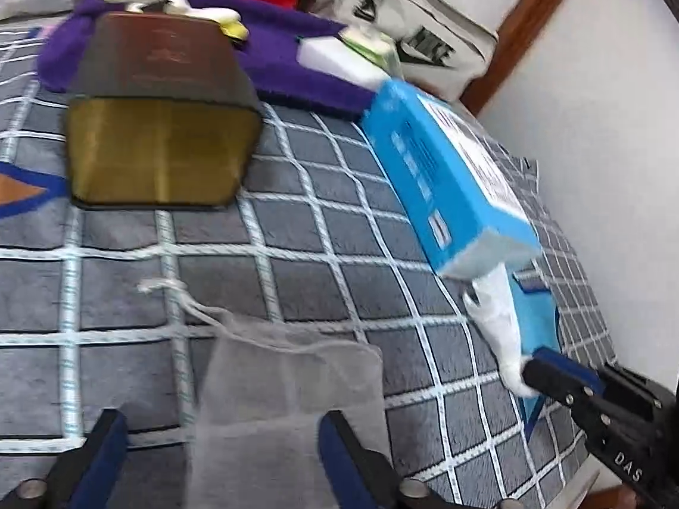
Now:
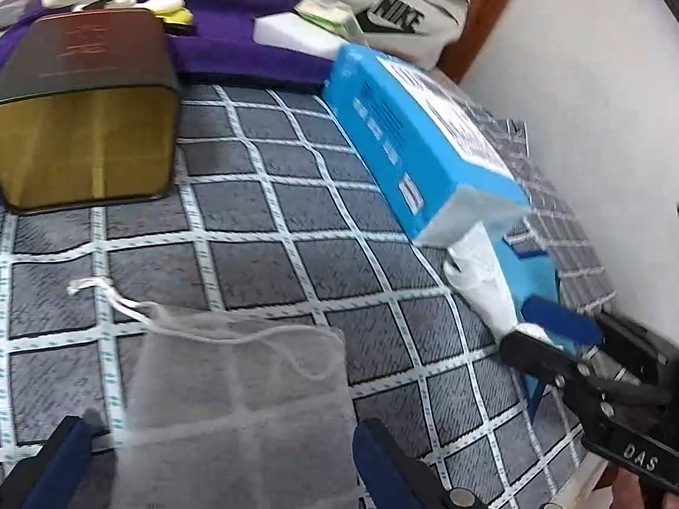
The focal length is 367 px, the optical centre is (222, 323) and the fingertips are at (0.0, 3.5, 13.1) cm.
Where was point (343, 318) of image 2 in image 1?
[379, 338]
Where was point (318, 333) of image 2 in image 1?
[360, 349]
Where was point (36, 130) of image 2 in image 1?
[114, 130]
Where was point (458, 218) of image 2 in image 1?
[483, 257]
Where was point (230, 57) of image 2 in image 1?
[281, 78]
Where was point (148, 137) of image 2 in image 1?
[223, 151]
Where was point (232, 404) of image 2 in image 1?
[288, 406]
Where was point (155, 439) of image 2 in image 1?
[222, 435]
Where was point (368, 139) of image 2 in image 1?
[404, 173]
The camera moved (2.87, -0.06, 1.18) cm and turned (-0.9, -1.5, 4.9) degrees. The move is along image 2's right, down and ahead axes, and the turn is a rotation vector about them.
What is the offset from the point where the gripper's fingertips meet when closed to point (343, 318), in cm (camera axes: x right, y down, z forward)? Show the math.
Match in image 1: (379, 338)
Lens distortion: too large to triangulate
Estimated depth ≈ 15.4 cm
Right of the camera ≈ 5.3 cm
Down from the camera ≈ -0.2 cm
From the fingertips = (right, down, depth) − fingertips = (5.3, -0.2, 15.4) − (0.0, 3.5, 13.1) = (5.3, -3.7, 2.3) cm
Would closing now pinch that exact spot? no
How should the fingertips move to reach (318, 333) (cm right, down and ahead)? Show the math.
Match in image 1: (360, 349)
Lens distortion: too large to triangulate
Estimated depth ≈ 14.8 cm
Right of the camera = (x − centre x) × depth / focal length = (318 − 222) × 14.8 / 367 = 3.9 cm
Down from the camera = (y − centre y) × depth / focal length = (333 − 323) × 14.8 / 367 = 0.4 cm
From the fingertips = (right, down, depth) − fingertips = (3.9, 0.4, 14.8) − (0.0, 3.5, 13.1) = (3.9, -3.1, 1.7) cm
Would closing now pinch that exact spot? no
